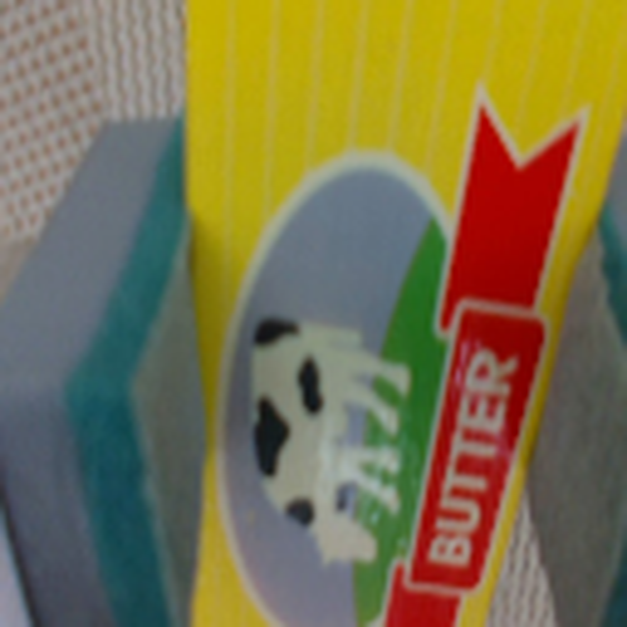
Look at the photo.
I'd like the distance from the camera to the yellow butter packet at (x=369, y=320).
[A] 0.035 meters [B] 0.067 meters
[B]
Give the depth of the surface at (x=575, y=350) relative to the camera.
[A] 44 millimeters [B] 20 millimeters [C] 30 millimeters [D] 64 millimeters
[D]
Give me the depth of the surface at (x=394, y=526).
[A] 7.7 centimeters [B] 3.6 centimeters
[A]
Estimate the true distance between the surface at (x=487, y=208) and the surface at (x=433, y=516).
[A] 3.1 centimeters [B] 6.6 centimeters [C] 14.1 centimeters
[A]
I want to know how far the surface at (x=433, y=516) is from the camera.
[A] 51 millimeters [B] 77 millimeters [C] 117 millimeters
[B]
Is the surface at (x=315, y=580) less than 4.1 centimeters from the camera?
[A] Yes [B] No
[B]
